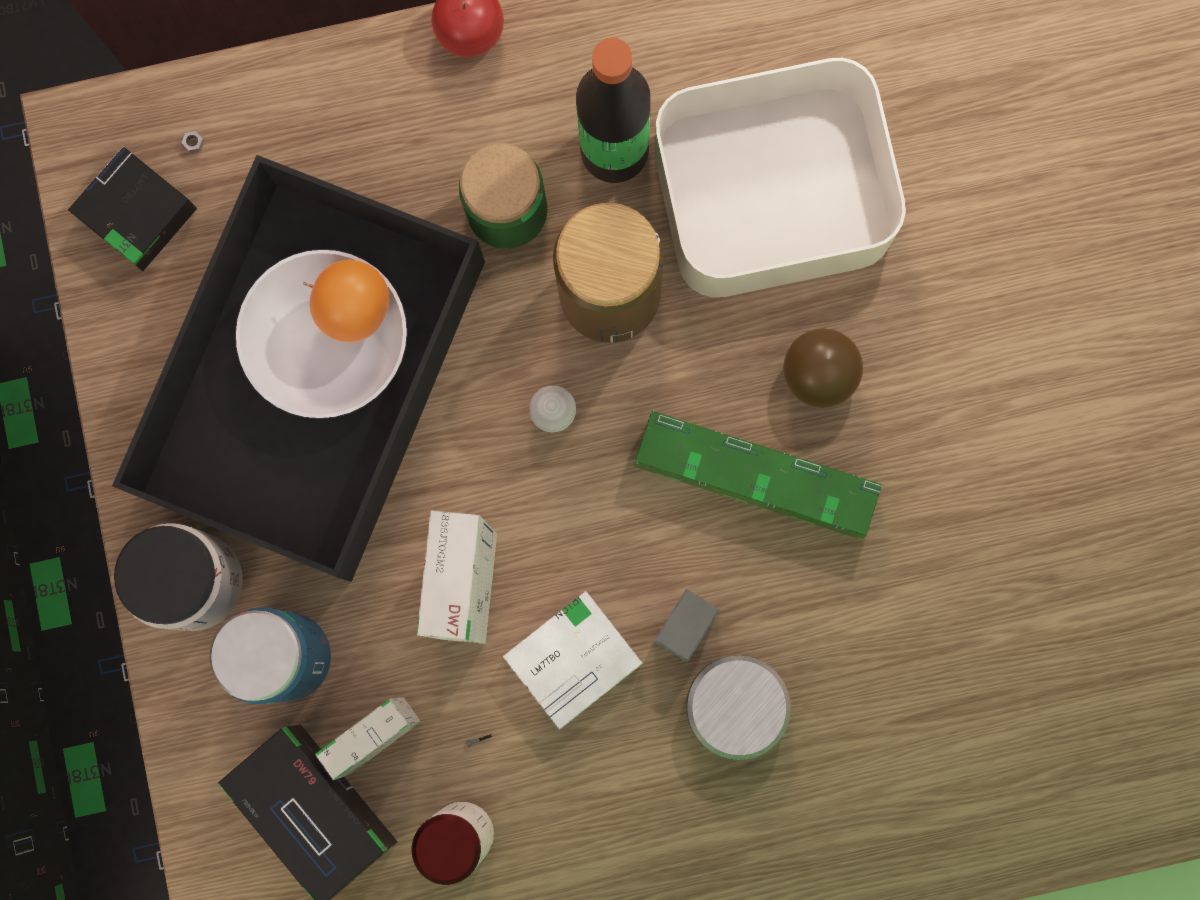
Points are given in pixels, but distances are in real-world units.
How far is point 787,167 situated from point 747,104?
66 mm

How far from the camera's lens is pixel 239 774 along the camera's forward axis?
137.6 cm

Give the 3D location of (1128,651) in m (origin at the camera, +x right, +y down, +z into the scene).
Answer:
(0.445, 0.169, 1.456)

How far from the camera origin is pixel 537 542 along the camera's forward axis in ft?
4.841

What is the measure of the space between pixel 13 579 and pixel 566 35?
3.679ft

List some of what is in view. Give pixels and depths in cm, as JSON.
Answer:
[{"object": "jar", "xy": [608, 272], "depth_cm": 135.0}, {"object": "ball", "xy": [552, 408], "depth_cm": 145.0}]

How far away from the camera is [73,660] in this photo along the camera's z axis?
222.8 centimetres

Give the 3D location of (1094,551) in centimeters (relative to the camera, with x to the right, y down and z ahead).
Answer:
(41.9, 8.6, 146.7)

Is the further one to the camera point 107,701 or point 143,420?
point 107,701

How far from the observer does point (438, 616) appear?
129.2 centimetres

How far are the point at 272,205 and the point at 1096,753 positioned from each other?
0.846 metres

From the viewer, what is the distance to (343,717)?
1460 millimetres

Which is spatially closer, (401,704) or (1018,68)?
(401,704)

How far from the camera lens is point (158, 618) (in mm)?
1370

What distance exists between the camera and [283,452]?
1.486 meters

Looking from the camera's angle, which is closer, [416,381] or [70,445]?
[416,381]

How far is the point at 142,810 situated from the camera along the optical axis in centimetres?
220.2

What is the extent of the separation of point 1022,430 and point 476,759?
0.542m
